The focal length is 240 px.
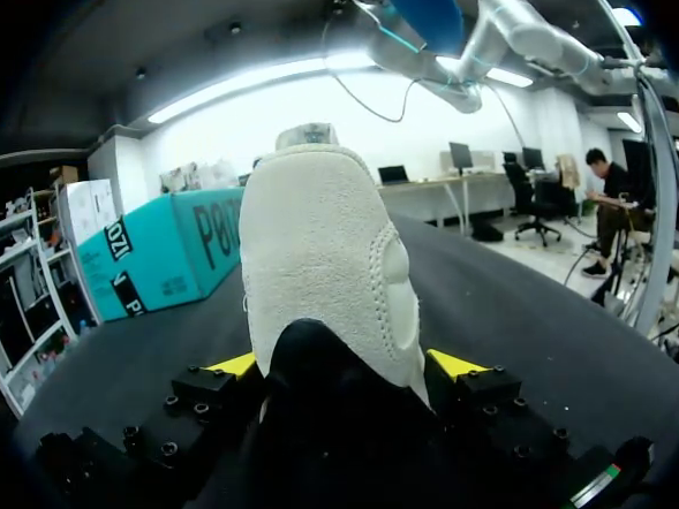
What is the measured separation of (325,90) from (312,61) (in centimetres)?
51.7

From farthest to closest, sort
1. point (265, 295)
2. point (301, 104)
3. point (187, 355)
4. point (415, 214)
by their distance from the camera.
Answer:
point (415, 214), point (301, 104), point (187, 355), point (265, 295)

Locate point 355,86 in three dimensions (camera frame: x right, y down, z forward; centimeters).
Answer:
(19.2, -224.5, 268.6)

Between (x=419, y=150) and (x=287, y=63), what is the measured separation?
6.667 ft

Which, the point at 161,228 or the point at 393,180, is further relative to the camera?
the point at 393,180

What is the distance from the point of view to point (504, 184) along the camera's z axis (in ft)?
10.716

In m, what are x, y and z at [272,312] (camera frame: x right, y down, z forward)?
(-0.023, 0.019, 0.079)

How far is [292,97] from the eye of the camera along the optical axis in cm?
266.7

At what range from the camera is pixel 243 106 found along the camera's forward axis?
2.640m

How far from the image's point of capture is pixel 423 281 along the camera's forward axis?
0.235m

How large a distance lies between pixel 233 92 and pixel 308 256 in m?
3.651

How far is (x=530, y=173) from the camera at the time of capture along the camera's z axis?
2.853 meters

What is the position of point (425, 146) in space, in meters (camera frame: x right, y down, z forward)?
(1.168, -1.497, 2.966)

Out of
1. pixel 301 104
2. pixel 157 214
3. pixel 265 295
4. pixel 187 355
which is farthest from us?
pixel 301 104

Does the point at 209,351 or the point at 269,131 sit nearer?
the point at 209,351

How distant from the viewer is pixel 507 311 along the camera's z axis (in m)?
0.153

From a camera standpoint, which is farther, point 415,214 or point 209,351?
point 415,214

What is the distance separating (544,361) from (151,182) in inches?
163.35

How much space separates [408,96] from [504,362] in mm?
3591

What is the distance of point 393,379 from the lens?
7.5 cm

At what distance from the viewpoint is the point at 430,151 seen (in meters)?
2.986

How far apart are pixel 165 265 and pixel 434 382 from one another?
35.0cm

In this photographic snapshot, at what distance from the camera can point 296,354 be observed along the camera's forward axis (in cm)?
7.3
